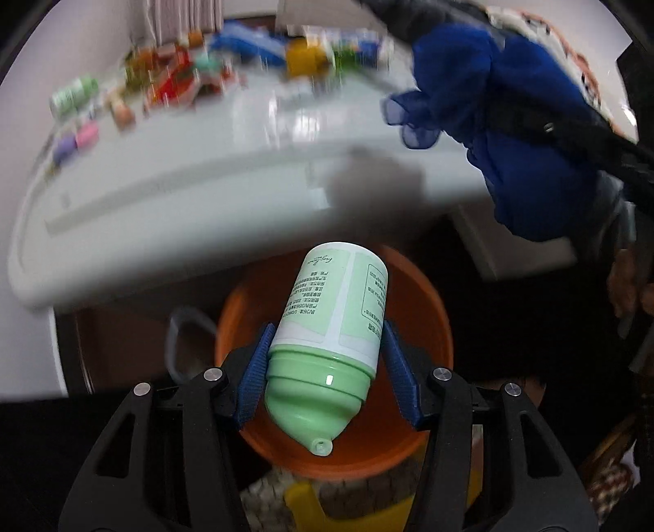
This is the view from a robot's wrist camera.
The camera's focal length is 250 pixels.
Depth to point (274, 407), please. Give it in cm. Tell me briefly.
8.8 cm or so.
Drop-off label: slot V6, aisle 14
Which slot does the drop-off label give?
The label gives slot V6.
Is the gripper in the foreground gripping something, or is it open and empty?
Closed on a bottle
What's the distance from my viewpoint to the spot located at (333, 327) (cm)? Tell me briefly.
It's roughly 9.5 cm from the lens.
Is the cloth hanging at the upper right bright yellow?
No, it's blue
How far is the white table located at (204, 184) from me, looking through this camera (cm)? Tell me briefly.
Somewhere near 16.9 cm.
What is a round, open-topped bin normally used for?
It is normally used for collecting rubbish or holding loose items.
